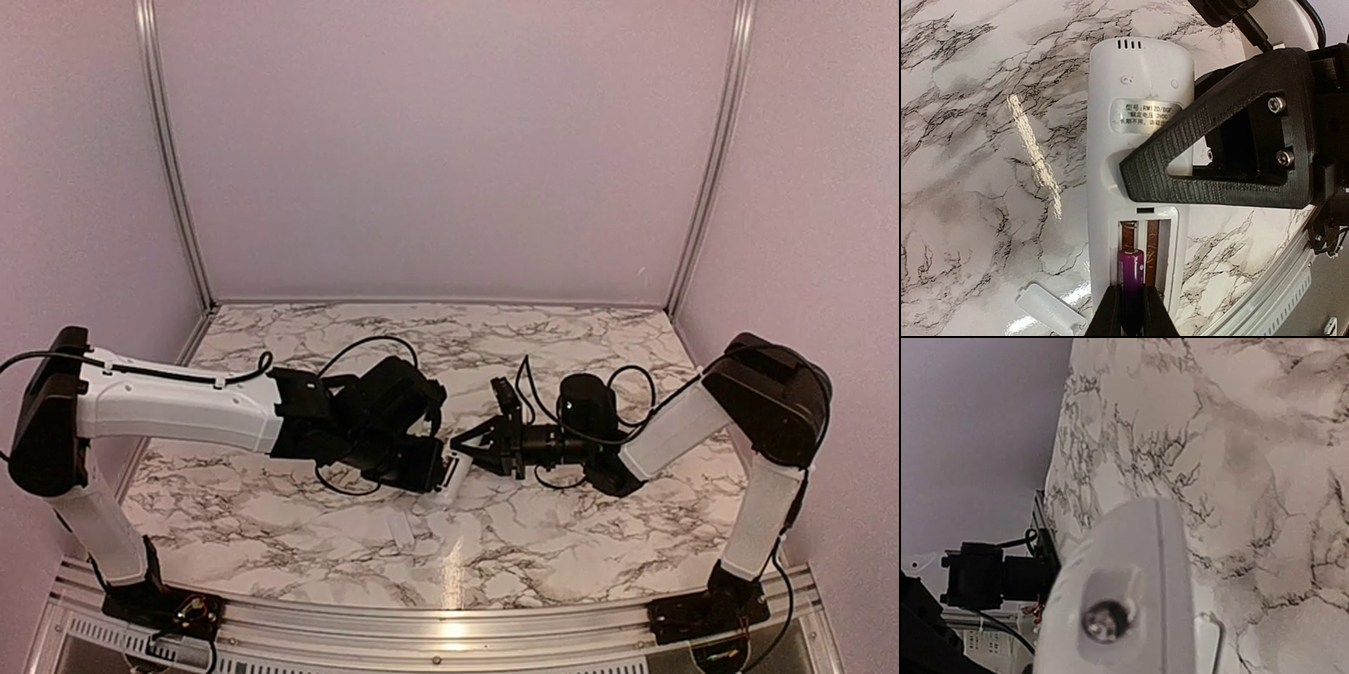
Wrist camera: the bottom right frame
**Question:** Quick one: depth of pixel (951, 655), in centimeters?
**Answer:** 13.6 centimeters.

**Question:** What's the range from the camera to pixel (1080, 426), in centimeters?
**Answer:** 50.6 centimeters.

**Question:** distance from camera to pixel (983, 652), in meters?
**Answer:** 0.835 meters.

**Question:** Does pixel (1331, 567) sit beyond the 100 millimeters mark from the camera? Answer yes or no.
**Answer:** Yes.

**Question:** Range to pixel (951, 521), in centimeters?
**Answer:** 72.4 centimeters.

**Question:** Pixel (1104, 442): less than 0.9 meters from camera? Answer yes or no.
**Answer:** Yes.

